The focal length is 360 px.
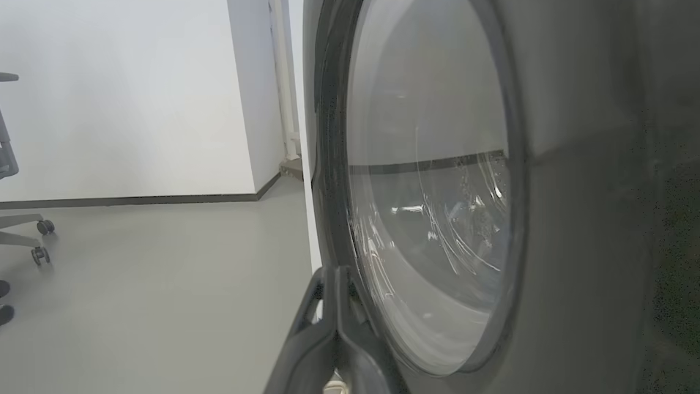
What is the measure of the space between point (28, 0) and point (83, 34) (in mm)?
268

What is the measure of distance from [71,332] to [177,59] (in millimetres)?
1202

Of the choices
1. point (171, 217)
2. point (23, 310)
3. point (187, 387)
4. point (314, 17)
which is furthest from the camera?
point (171, 217)

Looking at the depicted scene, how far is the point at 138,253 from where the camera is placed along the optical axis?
1.191 metres

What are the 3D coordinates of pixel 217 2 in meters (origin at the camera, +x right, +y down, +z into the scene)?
(-0.546, -0.802, 1.486)

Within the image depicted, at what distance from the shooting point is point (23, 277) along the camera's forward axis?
105.9 cm

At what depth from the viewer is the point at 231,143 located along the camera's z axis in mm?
1670

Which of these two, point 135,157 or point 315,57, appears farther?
point 135,157

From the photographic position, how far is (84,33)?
1521 mm

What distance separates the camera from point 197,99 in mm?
1611

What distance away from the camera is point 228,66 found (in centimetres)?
156.2

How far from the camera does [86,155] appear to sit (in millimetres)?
1704

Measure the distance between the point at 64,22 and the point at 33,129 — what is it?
21.65 inches

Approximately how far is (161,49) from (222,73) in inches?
11.04

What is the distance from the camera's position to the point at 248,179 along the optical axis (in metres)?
1.725

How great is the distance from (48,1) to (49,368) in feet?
5.225

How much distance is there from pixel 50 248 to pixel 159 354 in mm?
927

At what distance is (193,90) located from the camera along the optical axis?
5.250 ft

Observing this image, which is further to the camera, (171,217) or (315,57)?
(171,217)

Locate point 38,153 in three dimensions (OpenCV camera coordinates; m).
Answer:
(-1.568, -0.224, 1.694)

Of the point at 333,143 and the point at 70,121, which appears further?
the point at 70,121

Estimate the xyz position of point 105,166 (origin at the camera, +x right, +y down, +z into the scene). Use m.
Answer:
(-1.220, -0.154, 1.721)

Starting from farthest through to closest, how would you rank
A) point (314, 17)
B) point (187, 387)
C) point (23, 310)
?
1. point (23, 310)
2. point (187, 387)
3. point (314, 17)
